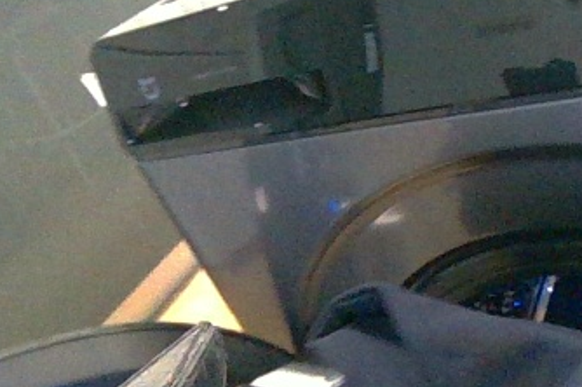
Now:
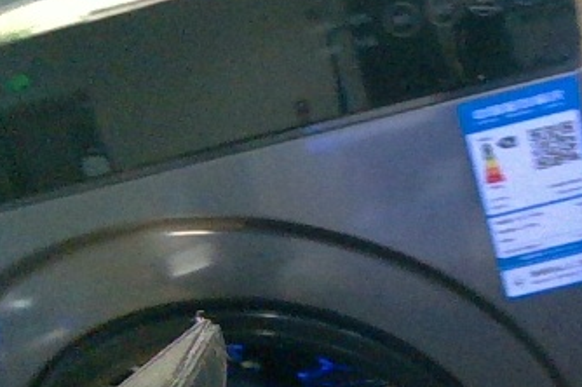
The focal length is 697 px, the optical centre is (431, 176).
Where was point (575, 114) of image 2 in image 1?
out of view
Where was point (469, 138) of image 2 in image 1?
out of view
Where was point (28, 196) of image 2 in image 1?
[433, 110]
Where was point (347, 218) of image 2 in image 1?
out of view
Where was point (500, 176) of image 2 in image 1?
out of view
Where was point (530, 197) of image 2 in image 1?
out of view
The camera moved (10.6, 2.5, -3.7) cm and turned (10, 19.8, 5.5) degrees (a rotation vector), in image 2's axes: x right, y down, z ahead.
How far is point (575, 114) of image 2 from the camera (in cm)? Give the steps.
Match in image 1: out of view, so can't triangulate
Depth ≈ 38.8 cm
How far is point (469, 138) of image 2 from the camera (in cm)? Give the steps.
Match in image 1: out of view, so can't triangulate
Depth ≈ 39.4 cm
